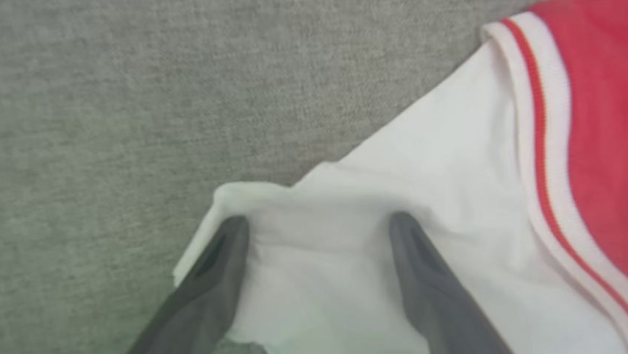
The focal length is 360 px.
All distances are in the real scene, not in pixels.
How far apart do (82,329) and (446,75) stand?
0.121m

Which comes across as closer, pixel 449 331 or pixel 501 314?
pixel 449 331

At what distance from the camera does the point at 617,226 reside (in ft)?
0.362

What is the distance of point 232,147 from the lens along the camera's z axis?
9.8cm

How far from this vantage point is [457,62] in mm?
108

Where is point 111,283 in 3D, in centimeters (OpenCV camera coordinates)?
(-5.2, 2.7, 9.2)

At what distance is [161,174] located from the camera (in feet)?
0.312

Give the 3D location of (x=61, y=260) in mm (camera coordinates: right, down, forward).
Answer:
(-63, 21, 91)

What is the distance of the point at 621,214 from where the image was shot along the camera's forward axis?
111 mm

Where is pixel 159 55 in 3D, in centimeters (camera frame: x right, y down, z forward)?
(-4.0, -3.1, 9.7)

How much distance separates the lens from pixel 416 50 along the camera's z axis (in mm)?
106

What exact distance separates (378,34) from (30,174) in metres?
0.098

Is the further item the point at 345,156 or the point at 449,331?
the point at 345,156

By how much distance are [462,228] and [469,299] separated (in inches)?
1.44

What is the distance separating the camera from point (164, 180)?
95mm

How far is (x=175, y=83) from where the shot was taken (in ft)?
0.317

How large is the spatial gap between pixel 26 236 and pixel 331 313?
3.14 inches

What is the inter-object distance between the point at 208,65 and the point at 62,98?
1.44 inches

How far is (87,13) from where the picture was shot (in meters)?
0.095

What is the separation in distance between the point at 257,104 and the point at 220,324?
0.056 meters
